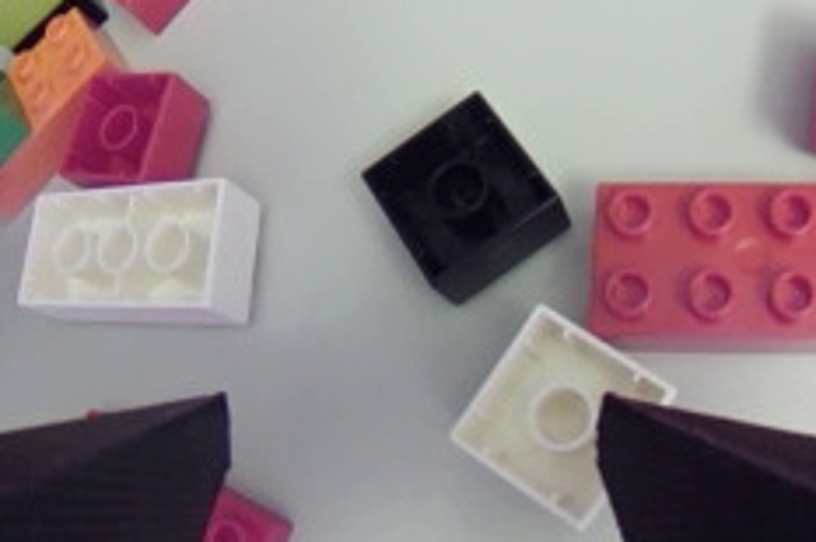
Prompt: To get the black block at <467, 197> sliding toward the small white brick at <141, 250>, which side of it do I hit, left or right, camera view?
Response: right

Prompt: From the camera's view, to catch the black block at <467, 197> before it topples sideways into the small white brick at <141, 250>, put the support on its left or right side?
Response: left

